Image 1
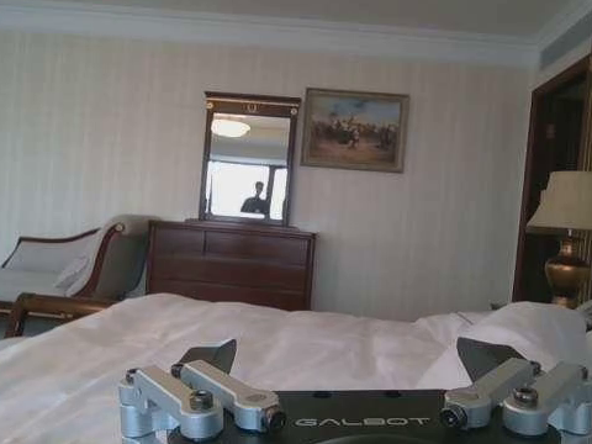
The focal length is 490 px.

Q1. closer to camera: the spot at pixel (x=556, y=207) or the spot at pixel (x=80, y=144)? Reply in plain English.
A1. Should be the spot at pixel (x=556, y=207).

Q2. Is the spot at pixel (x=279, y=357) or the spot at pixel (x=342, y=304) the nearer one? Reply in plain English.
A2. The spot at pixel (x=279, y=357) is nearer the lens.

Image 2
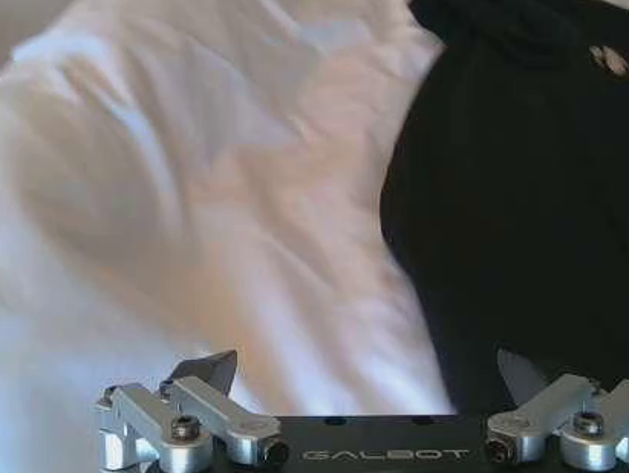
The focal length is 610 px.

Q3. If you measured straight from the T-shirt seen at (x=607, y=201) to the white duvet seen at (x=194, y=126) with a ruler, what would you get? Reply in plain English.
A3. Best guess: 0.28 m.

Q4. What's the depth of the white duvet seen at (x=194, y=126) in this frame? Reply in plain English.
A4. The white duvet seen at (x=194, y=126) sits about 0.37 m away.

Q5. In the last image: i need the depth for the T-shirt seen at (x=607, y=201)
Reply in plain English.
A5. Somewhere near 0.40 m.

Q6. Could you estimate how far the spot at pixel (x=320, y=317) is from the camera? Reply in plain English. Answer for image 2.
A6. Maybe 0.29 m.

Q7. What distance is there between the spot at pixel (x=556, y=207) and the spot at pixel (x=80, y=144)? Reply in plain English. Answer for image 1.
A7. My estimate is 3.44 m.

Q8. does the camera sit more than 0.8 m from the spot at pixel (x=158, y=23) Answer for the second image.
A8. No

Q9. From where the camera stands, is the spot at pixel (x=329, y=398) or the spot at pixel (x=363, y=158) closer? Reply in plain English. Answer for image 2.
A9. The spot at pixel (x=329, y=398), it seems.

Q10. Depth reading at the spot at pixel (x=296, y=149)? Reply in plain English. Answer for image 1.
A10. The spot at pixel (x=296, y=149) sits about 3.82 m away.

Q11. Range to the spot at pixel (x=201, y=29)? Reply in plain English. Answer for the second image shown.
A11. Maybe 0.41 m.

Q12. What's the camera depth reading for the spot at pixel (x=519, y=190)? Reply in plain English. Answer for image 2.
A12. It's roughly 0.38 m from the lens.

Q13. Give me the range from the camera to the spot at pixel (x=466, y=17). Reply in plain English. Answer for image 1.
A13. About 3.45 m.

